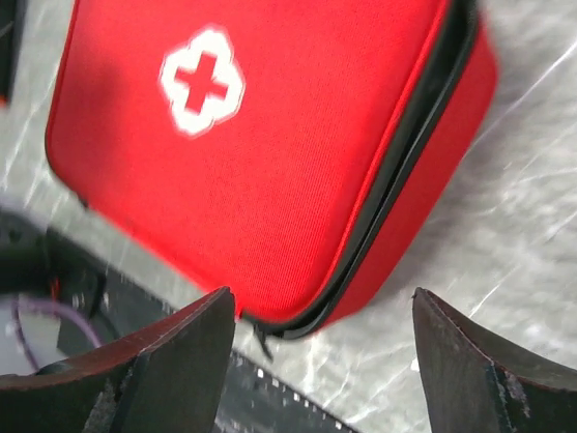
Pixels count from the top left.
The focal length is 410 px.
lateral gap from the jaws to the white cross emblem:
Left 0.08 m.
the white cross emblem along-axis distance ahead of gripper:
0.14 m.
